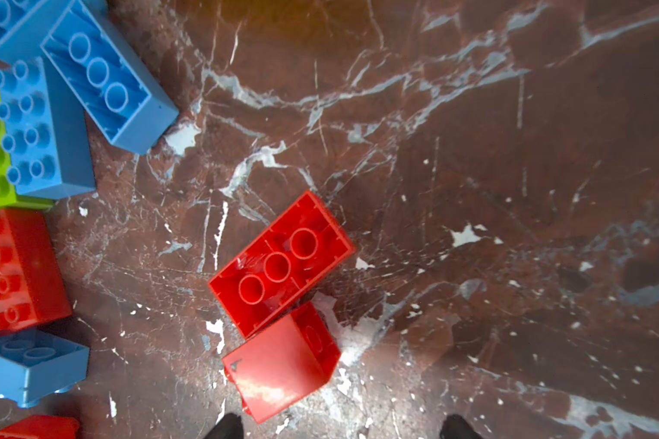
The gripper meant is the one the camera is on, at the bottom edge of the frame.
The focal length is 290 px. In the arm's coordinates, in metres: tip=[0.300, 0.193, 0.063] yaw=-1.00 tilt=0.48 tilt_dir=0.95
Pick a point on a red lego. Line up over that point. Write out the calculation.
Red lego: at (304, 243)
Where the gripper would land: (361, 363)
Offset right in the image ≈ -0.024 m
Offset up in the image ≈ 0.057 m
Image right, in the arm's axes = (cos(yaw), sin(yaw)) = (cos(-1.00), sin(-1.00)) = (0.540, -0.841)
Image up, in the arm's axes = (-sin(yaw), cos(yaw)) = (0.841, 0.540)
Move = offset right * image right + offset up * image up = -0.024 * (0.540, -0.841) + 0.057 * (0.841, 0.540) = (0.035, 0.051) m
New position = tip + move = (0.300, 0.193) + (0.035, 0.051) = (0.335, 0.244) m
Distance to move = sqrt(0.035^2 + 0.051^2) = 0.062 m
Lined up already (within 0.02 m)? 0.062 >= 0.02, so no
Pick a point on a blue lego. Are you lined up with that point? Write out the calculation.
Blue lego: at (125, 101)
Where the gripper would land: (361, 363)
Offset right in the image ≈ -0.114 m
Offset up in the image ≈ 0.122 m
Image right, in the arm's axes = (cos(yaw), sin(yaw)) = (cos(-1.00), sin(-1.00)) = (0.540, -0.841)
Image up, in the arm's axes = (-sin(yaw), cos(yaw)) = (0.841, 0.540)
Move = offset right * image right + offset up * image up = -0.114 * (0.540, -0.841) + 0.122 * (0.841, 0.540) = (0.041, 0.162) m
New position = tip + move = (0.300, 0.193) + (0.041, 0.162) = (0.341, 0.355) m
Distance to move = sqrt(0.041^2 + 0.162^2) = 0.167 m
Lined up (within 0.02 m)? 0.167 >= 0.02, so no
